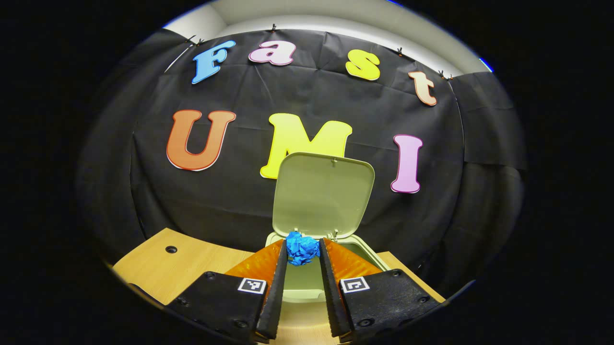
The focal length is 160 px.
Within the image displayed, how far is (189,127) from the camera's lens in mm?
463

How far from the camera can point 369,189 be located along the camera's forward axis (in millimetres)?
266

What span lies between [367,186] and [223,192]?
500 mm

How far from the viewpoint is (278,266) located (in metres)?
0.090

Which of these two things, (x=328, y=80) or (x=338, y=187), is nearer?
(x=338, y=187)

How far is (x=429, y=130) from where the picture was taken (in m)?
0.549

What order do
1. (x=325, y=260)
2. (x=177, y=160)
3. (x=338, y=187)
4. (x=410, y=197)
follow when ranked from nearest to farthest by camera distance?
(x=325, y=260)
(x=338, y=187)
(x=177, y=160)
(x=410, y=197)

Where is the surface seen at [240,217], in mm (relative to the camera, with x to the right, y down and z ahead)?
(-252, 182, 542)

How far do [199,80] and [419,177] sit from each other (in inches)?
45.00

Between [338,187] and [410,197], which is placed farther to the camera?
[410,197]

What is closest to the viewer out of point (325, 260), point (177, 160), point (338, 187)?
point (325, 260)

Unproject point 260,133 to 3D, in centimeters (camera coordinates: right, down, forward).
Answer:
(-16.8, -18.2, 54.2)

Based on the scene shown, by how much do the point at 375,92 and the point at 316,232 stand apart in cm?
74.3

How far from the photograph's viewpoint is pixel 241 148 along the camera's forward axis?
530mm

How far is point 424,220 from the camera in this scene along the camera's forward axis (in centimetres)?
56.8

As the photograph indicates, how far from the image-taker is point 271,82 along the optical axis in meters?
0.524

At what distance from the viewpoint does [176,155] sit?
17.99 inches

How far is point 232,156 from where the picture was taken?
525mm

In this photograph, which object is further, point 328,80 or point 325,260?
point 328,80

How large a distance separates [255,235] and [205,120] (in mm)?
569

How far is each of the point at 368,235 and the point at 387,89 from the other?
832mm

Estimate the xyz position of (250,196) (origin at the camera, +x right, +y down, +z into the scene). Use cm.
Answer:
(-20.6, 8.7, 54.8)
